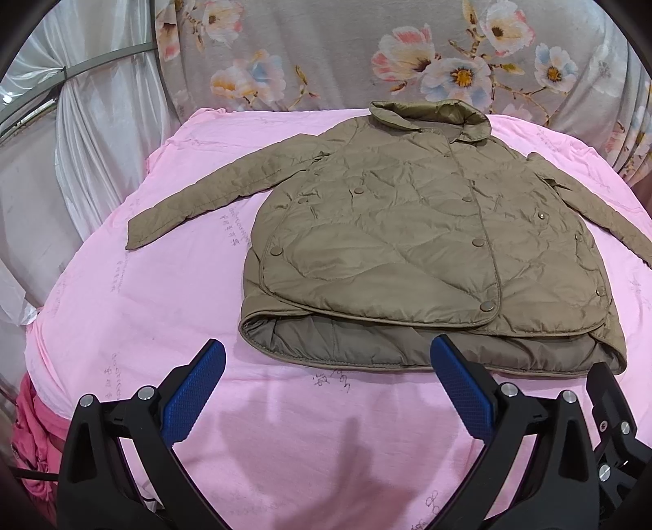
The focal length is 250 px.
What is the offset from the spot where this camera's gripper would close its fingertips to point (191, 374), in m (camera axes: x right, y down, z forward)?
(-0.050, 0.006, -0.053)

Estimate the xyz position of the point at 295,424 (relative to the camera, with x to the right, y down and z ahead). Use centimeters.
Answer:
(-2.4, 12.3, 16.5)

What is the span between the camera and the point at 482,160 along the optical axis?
38.2cm

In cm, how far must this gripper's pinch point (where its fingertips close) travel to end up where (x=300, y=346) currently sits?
7.1

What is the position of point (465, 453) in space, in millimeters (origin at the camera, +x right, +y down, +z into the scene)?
(104, 140, 124)

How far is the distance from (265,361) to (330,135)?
479mm

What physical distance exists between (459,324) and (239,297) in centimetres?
21.6

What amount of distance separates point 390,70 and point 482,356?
27.94 inches

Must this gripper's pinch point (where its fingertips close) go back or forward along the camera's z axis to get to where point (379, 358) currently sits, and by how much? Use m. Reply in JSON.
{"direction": "forward", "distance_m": 0.042}

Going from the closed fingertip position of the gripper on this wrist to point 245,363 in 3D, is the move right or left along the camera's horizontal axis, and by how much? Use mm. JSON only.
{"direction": "left", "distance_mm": 71}

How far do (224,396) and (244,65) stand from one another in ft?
2.749

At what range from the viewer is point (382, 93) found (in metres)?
0.591

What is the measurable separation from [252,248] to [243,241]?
0.169ft

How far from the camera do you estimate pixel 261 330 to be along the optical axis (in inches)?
7.88

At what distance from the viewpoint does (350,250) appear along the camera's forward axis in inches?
9.83

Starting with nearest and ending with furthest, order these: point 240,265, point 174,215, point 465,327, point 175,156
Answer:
point 465,327, point 240,265, point 174,215, point 175,156

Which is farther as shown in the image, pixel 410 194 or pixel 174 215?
pixel 174 215

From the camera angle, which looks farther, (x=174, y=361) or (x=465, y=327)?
(x=174, y=361)

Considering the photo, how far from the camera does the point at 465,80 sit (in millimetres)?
474

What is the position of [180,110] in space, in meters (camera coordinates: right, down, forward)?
(-0.505, -0.537, 0.640)

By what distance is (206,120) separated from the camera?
0.658m

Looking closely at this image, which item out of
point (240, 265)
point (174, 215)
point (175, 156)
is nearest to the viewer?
point (240, 265)

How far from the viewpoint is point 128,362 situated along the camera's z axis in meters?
0.207

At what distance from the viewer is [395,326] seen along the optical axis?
0.599ft

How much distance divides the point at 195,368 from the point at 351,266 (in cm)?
17.4

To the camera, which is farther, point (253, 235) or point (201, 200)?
point (201, 200)

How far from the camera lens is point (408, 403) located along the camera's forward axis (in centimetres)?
16.3
